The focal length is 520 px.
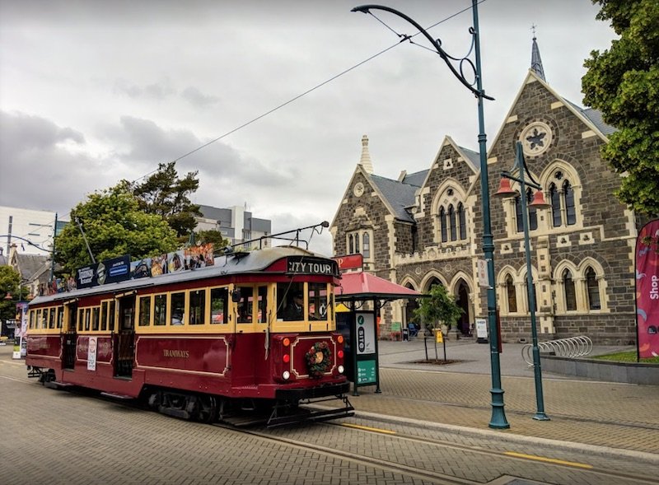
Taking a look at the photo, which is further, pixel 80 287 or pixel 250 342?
pixel 80 287

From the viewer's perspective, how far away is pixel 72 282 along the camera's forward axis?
58.2ft

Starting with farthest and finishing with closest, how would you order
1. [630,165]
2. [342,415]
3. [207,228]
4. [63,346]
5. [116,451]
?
[207,228] > [63,346] > [630,165] > [342,415] > [116,451]

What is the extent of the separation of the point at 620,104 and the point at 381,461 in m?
11.3

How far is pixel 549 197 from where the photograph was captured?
2889cm

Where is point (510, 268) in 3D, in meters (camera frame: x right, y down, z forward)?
(10.39, 1.47, 29.95)

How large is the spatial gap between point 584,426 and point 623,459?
79.4 inches

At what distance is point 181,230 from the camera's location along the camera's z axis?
43.8m

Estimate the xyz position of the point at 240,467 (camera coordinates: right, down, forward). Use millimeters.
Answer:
(-1256, 3160, 7324)

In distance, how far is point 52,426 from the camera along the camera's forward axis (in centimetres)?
1083

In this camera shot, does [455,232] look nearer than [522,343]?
No

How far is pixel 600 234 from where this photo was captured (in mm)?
26641

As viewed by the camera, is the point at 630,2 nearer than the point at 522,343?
Yes

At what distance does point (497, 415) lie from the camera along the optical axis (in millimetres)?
9391

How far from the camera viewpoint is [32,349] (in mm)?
18953

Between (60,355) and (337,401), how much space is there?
30.8 ft

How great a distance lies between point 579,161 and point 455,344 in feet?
39.5

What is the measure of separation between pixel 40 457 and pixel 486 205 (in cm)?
883

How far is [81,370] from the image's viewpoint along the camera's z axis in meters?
15.1

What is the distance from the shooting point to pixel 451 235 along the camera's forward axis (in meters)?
34.9

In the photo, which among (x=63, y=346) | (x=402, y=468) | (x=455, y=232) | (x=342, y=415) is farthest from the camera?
(x=455, y=232)

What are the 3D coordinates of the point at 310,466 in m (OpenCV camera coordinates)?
(-0.26, 3.15, 7.32)

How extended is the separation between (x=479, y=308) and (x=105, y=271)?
878 inches
